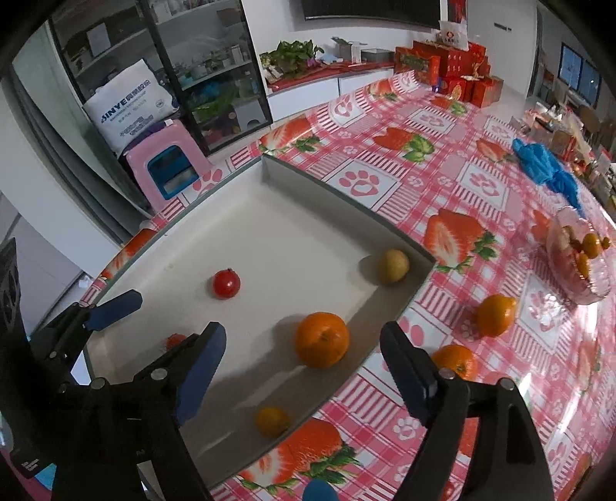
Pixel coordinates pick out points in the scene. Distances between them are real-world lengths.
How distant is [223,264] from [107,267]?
5.57 inches

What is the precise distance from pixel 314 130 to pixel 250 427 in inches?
13.75

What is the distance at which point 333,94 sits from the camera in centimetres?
134.3

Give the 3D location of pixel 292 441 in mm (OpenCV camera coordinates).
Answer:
(-7, 129, 136)

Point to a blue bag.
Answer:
(547, 170)

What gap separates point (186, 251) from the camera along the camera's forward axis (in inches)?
9.03

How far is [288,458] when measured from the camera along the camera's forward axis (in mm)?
129

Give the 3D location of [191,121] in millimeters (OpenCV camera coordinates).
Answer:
(-603, -771, 1019)

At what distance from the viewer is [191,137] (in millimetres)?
815

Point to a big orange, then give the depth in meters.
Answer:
[322, 339], 0.141 meters

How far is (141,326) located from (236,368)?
115 millimetres

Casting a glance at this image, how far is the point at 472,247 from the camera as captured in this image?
19.0 centimetres

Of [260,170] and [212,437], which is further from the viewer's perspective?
[260,170]

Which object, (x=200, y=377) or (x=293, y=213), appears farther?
(x=293, y=213)

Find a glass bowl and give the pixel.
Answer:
(578, 266)

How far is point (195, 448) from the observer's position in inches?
5.19

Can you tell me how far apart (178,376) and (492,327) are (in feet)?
0.657

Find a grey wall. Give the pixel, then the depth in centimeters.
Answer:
(347, 197), 19.3 centimeters

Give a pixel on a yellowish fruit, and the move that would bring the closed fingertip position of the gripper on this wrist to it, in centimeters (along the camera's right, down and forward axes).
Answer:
[393,266], offset (6.8, -3.4, 4.1)

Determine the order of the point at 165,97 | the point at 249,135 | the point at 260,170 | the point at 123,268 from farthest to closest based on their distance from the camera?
1. the point at 249,135
2. the point at 165,97
3. the point at 260,170
4. the point at 123,268

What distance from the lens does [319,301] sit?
0.186m

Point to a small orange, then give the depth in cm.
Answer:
(272, 422), 12.6 cm

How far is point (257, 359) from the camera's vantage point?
0.549ft
